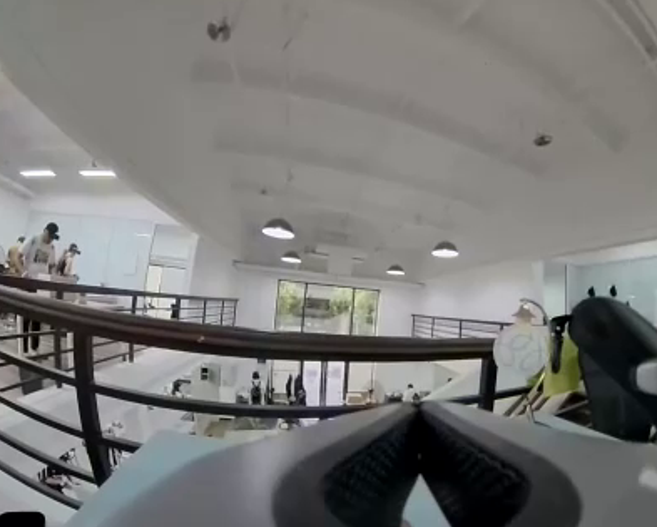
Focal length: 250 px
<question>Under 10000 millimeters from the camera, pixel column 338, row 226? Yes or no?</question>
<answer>Yes.</answer>
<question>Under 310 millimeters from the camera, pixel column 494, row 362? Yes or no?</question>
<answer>No.</answer>
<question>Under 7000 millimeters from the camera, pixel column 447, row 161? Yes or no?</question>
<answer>Yes.</answer>
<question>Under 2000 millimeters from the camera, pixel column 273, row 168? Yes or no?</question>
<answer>No.</answer>
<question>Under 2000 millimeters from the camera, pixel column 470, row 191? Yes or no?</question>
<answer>No.</answer>
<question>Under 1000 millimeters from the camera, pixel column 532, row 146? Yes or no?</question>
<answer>No.</answer>
